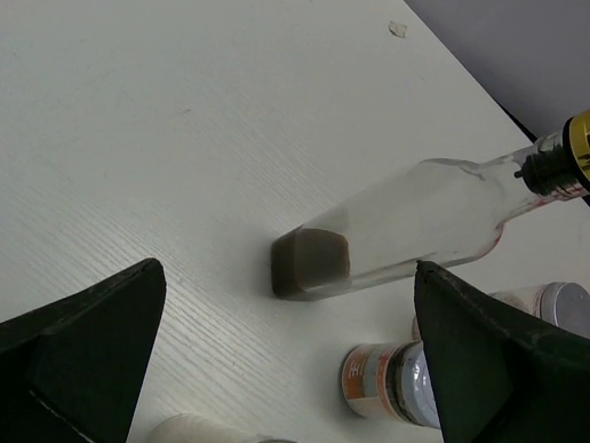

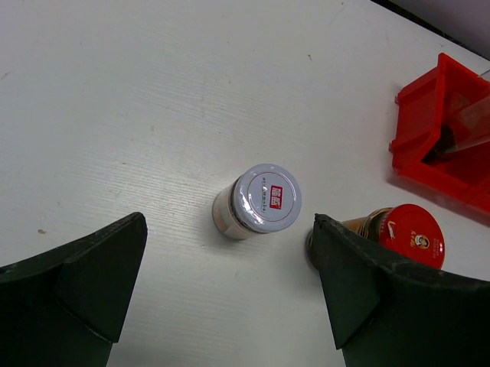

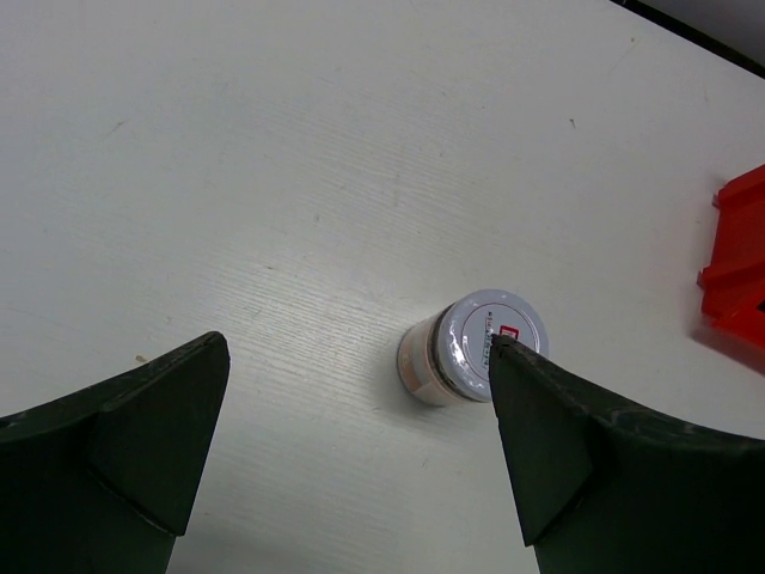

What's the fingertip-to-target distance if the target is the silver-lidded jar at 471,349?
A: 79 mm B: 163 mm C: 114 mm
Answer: C
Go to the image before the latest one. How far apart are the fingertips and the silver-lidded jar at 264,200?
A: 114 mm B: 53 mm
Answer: A
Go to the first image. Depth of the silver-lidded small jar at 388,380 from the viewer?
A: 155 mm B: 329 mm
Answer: B
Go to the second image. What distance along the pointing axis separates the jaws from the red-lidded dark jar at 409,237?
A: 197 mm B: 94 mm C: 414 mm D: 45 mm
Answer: D
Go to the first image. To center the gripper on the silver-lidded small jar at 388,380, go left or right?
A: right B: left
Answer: A
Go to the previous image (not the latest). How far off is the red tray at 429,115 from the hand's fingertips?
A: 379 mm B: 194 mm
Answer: A
